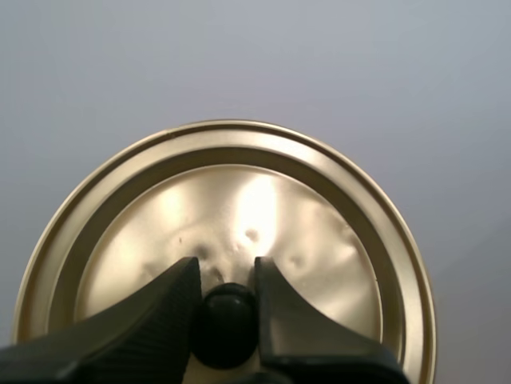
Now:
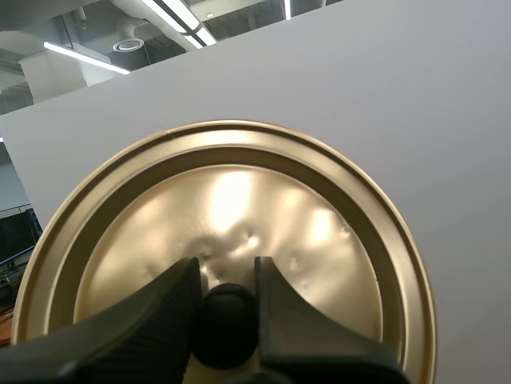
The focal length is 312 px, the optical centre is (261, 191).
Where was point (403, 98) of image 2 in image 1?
[350, 88]
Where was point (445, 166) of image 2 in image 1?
[379, 168]
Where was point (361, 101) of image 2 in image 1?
[306, 81]
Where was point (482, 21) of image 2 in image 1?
[437, 22]
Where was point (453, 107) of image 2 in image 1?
[396, 107]
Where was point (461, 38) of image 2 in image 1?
[416, 35]
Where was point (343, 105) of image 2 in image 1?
[287, 82]
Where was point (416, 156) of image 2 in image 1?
[353, 153]
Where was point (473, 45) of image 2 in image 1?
[425, 45]
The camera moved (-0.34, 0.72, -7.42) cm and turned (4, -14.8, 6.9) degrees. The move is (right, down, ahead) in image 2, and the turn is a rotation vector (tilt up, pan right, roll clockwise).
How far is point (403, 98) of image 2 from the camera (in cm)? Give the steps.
Same point in image 1: (350, 88)
Lens distortion: small
Without the rotation = (350, 88) rotated by (-4, 14.8, -6.9) degrees = (429, 86)
Parallax in x = 429 − 403 = 26 px
Pixels from centre = 429 − 261 = 168 px
Depth = (focal length × move right − pixels from centre × move ahead) / parallax = (312 × (-0.34) − 168 × (-7.42)) / 26 = (-106.08 − (-1246.56)) / 26 = 1140.48 / 26 = 43.9 cm
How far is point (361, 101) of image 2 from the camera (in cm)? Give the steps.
Same point in image 1: (306, 81)
Lens distortion: small
Without the rotation = (306, 81) rotated by (-4, 14.8, -6.9) degrees = (378, 89)
Parallax in x = 378 − 361 = 17 px
Pixels from centre = 378 − 261 = 117 px
Depth = (focal length × move right − pixels from centre × move ahead) / parallax = (312 × (-0.34) − 117 × (-7.42)) / 17 = (-106.08 − (-868.14)) / 17 = 762.06 / 17 = 44.8 cm
